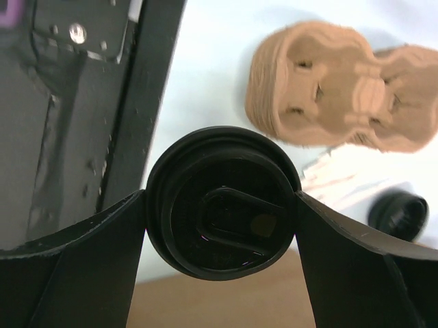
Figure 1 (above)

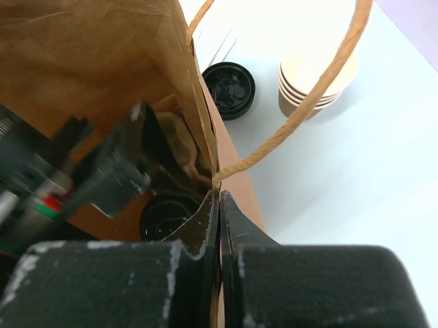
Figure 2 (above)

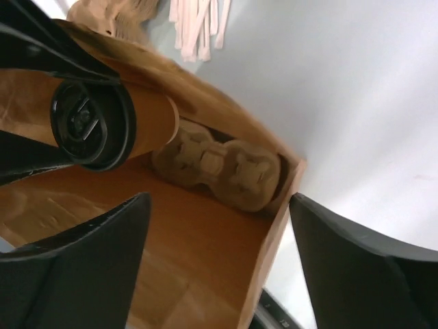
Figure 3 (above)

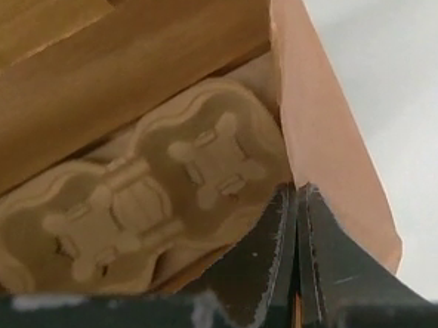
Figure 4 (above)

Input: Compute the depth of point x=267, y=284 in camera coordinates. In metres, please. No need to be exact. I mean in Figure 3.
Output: 0.46
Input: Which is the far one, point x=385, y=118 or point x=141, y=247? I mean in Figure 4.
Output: point x=385, y=118
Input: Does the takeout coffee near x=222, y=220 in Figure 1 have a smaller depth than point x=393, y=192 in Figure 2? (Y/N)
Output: Y
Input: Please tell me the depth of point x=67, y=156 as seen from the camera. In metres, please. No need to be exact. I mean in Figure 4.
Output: 0.39
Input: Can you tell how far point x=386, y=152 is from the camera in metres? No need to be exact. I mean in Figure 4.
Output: 0.50
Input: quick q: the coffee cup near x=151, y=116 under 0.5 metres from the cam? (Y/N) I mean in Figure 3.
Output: Y
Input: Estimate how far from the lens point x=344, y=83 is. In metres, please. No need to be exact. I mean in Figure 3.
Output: 0.39
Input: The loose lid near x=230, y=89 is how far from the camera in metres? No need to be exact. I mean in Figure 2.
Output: 0.44
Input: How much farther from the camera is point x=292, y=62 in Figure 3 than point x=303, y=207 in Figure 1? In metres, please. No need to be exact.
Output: 0.29
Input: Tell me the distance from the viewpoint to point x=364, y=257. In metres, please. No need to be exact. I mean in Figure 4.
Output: 0.09
